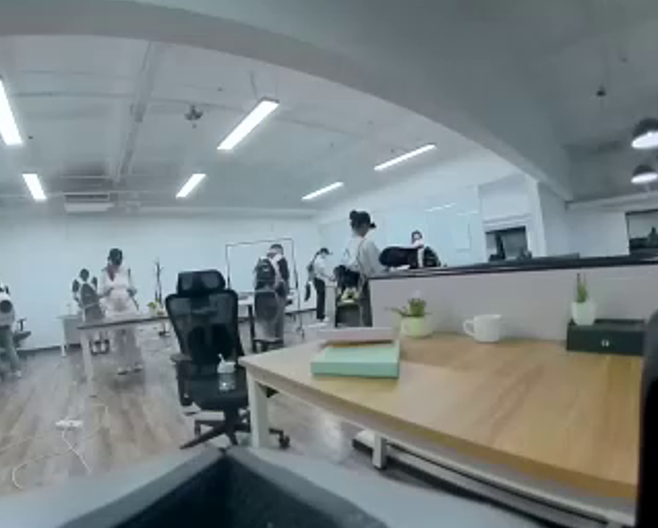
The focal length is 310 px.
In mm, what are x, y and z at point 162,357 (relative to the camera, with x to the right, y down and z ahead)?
(-2339, 1357, 3905)

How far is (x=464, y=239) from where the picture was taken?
5652 mm

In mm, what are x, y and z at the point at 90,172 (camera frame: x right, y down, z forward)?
(-4143, -1774, 4409)

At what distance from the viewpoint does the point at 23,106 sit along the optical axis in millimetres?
2282

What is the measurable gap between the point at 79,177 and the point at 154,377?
164.39 inches

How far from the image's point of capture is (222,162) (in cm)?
572.3

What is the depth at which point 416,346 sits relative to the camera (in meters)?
1.141

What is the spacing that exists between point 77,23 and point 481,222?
586.1cm

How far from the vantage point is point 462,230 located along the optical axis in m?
5.680

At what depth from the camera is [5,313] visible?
2.530 m

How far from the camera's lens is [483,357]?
954mm

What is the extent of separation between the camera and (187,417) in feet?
6.786

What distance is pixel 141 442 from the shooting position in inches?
63.95

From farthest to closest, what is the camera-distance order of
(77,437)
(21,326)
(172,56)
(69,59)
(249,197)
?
(249,197) → (21,326) → (172,56) → (69,59) → (77,437)

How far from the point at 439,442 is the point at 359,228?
2.653 meters

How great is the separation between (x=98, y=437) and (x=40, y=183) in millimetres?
3832

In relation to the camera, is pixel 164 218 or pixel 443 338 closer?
pixel 443 338

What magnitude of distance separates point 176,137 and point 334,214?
11.600 ft

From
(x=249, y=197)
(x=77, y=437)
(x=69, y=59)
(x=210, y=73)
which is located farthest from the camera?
(x=249, y=197)

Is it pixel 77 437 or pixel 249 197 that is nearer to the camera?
pixel 77 437

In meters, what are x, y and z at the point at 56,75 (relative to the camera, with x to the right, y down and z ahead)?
(-2.548, -2.038, 2.107)

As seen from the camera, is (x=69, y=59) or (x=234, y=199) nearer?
(x=69, y=59)

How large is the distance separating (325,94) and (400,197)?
276.2cm
